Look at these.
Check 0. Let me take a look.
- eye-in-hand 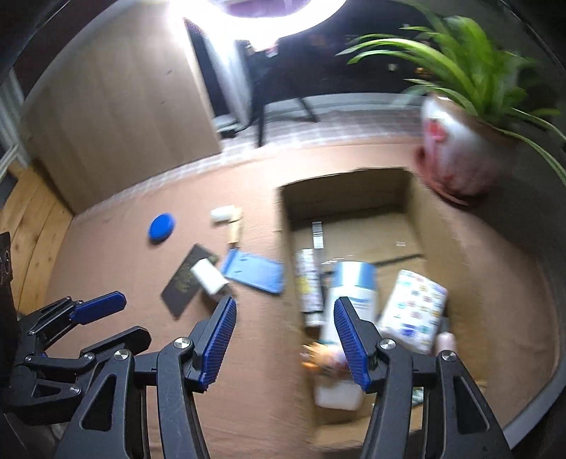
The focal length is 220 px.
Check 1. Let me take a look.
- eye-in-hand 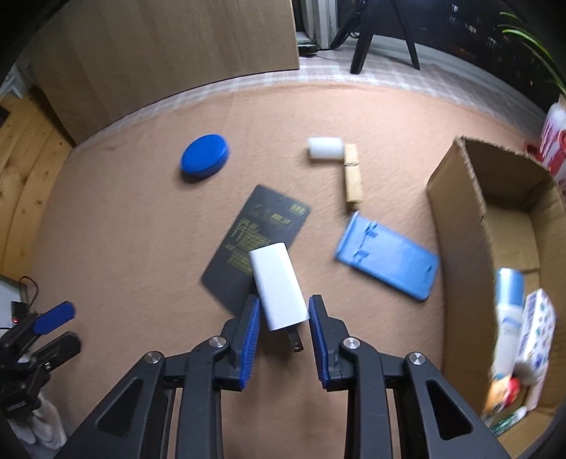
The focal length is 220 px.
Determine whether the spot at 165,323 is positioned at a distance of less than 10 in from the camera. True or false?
true
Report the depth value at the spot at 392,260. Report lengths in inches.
5.5 in
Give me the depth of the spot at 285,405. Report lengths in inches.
4.8 in
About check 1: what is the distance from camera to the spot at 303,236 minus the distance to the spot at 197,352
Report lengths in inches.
3.5 in
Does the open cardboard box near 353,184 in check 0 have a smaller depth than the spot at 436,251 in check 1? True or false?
false
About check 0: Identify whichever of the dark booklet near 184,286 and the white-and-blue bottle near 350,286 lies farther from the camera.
the dark booklet
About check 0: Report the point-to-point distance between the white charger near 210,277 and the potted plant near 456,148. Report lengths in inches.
12.9 in
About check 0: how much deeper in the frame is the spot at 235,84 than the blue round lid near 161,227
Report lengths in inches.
2.2 in
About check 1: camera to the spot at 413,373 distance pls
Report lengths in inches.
2.2 in
